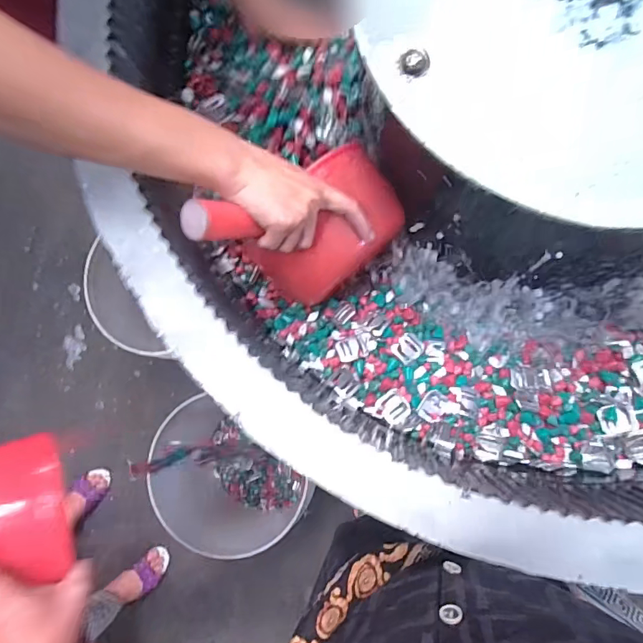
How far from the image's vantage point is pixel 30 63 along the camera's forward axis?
0.303 metres

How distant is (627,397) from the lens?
487mm

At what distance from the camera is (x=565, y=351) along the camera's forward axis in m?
0.530

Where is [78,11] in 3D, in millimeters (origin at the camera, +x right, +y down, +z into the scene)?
(-221, -282, 452)

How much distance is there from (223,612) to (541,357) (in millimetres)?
1111

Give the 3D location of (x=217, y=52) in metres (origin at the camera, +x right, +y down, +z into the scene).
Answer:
(-0.122, -0.316, 0.571)

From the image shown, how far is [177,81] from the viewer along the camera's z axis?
0.575 meters

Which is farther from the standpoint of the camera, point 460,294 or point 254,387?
point 460,294

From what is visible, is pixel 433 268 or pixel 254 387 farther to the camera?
pixel 433 268

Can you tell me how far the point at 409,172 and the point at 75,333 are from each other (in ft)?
4.138

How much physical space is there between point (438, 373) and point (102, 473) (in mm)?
1134

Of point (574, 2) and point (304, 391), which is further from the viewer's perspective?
point (304, 391)

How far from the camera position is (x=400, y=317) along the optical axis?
53.6 centimetres

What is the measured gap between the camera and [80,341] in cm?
140.8

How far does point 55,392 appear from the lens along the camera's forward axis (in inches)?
54.96

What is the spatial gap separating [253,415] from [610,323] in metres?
0.425

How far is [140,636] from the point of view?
3.906 ft

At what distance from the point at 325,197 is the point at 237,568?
1.086 m

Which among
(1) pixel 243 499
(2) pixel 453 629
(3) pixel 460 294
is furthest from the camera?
(1) pixel 243 499

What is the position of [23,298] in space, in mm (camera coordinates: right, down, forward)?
(-919, -68, 1469)

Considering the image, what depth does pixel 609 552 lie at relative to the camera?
31.7cm

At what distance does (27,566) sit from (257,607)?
37.11 inches

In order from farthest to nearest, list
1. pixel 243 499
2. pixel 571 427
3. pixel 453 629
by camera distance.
pixel 243 499 → pixel 571 427 → pixel 453 629
